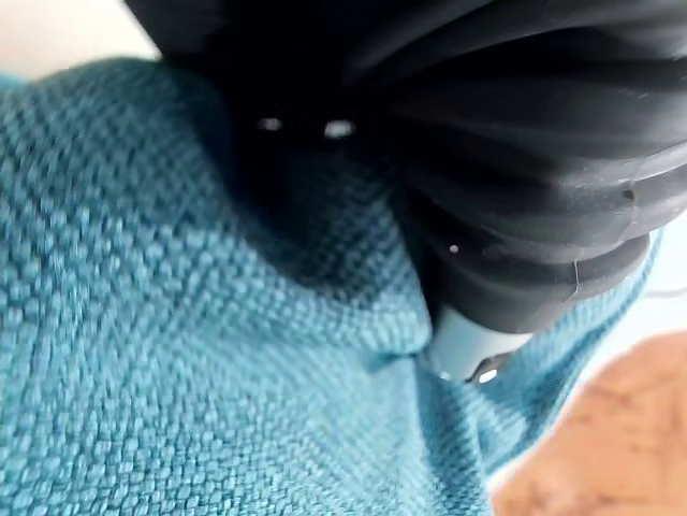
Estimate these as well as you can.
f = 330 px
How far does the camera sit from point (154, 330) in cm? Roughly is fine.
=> The camera is 6 centimetres from point (154, 330).
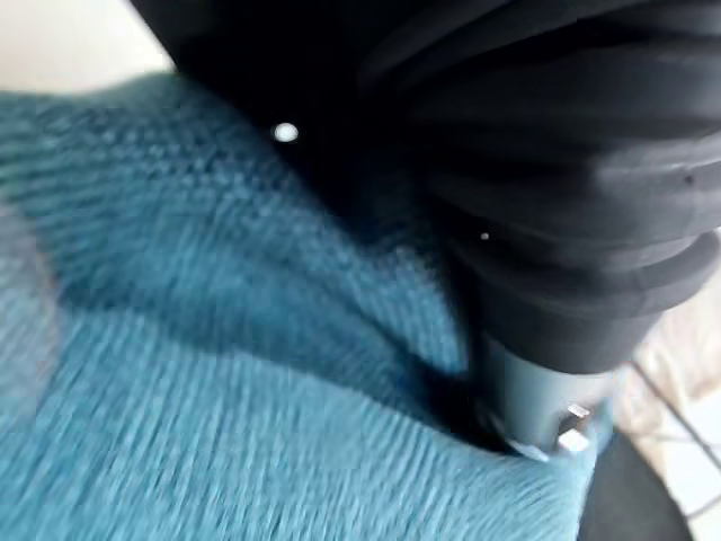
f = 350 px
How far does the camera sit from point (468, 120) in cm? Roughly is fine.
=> The camera is 7 centimetres from point (468, 120).
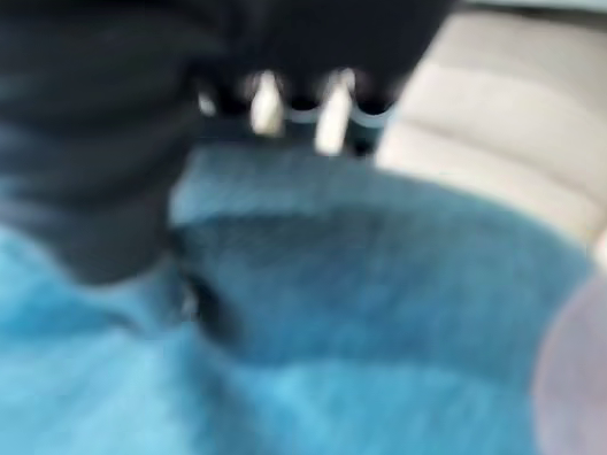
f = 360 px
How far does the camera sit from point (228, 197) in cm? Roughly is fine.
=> The camera is 10 centimetres from point (228, 197).
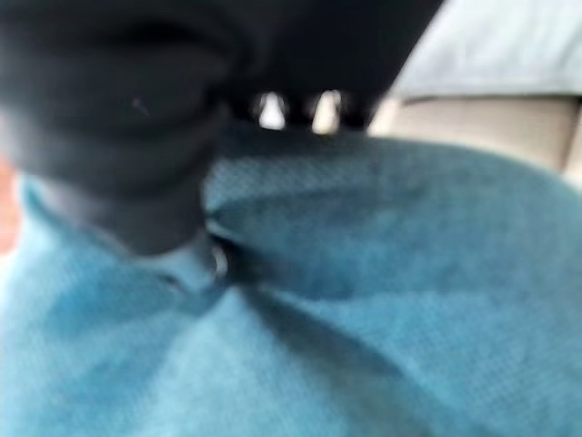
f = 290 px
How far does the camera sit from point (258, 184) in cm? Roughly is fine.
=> The camera is 10 centimetres from point (258, 184).
